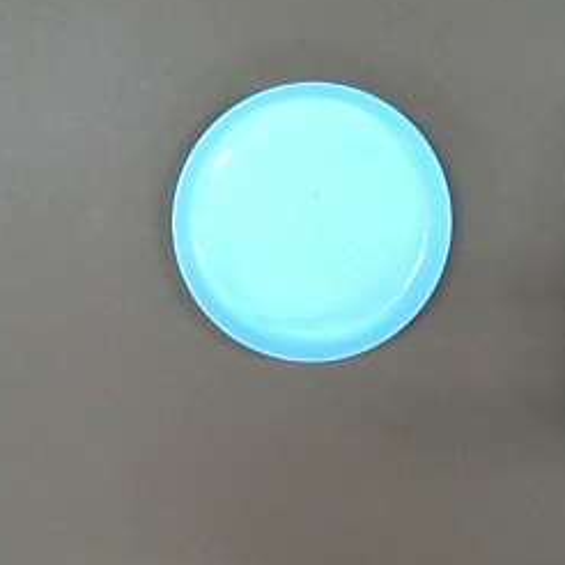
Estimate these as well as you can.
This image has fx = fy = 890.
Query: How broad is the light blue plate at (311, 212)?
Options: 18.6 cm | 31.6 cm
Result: 18.6 cm
